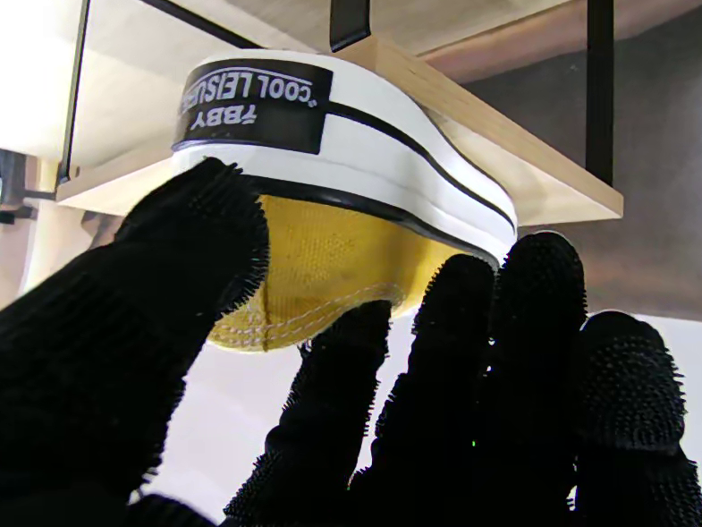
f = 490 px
depth of the spot at pixel (x=294, y=217) (metres) = 0.110
dist the spot at pixel (x=460, y=17) to the spot at pixel (x=335, y=91) (metres) = 0.295
estimated depth of the spot at pixel (x=335, y=91) (metres) = 0.111
